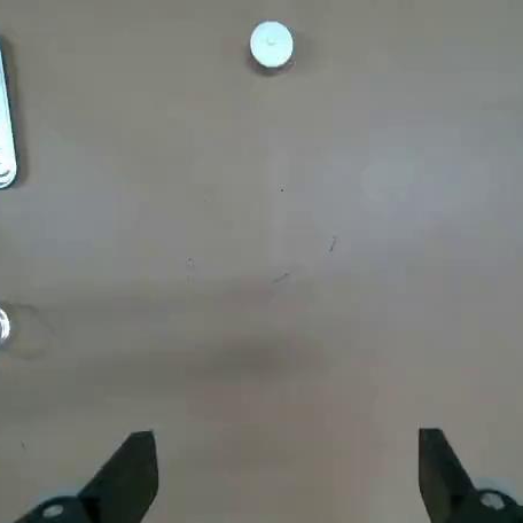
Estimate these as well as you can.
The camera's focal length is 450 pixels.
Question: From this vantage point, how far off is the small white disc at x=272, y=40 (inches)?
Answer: 21.0

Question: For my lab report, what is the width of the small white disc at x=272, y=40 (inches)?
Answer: 2.0

